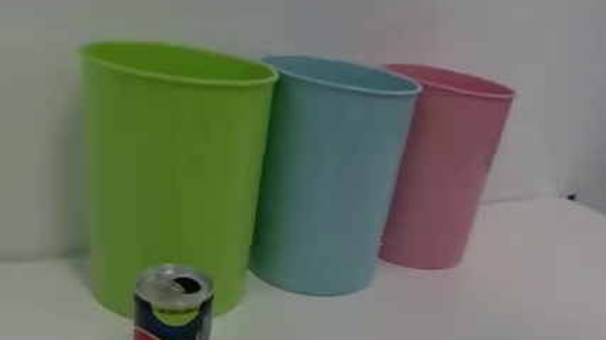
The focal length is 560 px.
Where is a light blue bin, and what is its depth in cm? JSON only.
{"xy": [332, 157], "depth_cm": 52.5}
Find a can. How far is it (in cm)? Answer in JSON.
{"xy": [173, 316], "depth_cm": 35.9}
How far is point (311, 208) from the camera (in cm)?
54.9
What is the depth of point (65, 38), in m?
0.496
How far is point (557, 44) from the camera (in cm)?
84.7
